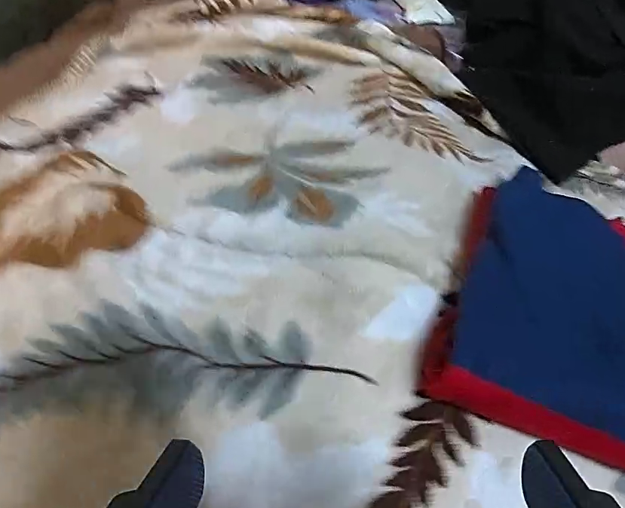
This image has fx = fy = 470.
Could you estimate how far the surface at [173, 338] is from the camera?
226 millimeters

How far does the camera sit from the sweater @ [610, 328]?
271 millimeters

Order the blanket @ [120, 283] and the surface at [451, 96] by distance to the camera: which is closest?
the blanket @ [120, 283]

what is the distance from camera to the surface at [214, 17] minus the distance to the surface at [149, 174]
204 millimeters

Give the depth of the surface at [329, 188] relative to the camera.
347 millimeters

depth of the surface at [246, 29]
527 millimeters

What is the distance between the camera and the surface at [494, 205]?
330 millimeters

